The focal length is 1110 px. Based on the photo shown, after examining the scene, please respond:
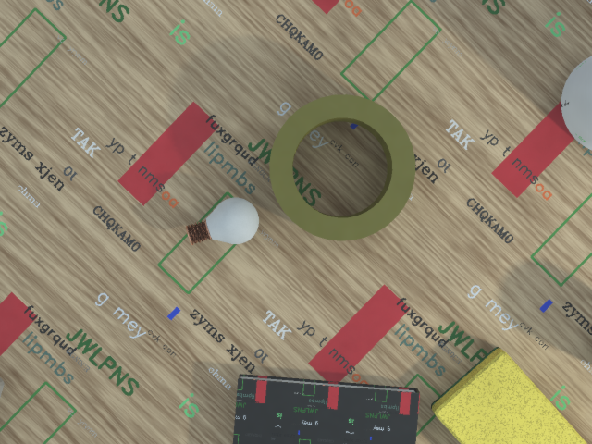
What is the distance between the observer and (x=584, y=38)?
0.889m

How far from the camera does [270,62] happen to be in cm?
88.9

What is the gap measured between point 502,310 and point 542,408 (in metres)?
0.083

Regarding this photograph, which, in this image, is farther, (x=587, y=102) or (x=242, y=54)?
(x=242, y=54)

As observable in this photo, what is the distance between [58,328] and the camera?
2.940 feet

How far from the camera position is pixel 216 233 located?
86.4 centimetres

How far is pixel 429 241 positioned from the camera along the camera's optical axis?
35.19 inches

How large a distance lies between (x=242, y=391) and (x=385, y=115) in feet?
0.798

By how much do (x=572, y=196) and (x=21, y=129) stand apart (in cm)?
44.5

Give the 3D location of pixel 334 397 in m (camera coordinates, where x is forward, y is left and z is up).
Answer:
(0.876, -0.030, -0.138)

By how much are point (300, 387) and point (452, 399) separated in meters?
0.120

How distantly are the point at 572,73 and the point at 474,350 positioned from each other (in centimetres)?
23.3

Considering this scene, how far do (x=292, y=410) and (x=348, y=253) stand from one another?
13.2 centimetres

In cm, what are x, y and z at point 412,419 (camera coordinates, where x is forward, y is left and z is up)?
(87.6, -9.1, -15.6)

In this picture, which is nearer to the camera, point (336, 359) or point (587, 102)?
point (587, 102)

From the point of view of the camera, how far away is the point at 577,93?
833 mm

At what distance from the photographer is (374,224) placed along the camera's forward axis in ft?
2.773

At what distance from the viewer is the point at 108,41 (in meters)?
0.889

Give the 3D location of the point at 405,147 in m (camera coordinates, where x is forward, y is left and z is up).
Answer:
(0.843, -0.083, 0.056)

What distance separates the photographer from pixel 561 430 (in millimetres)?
869
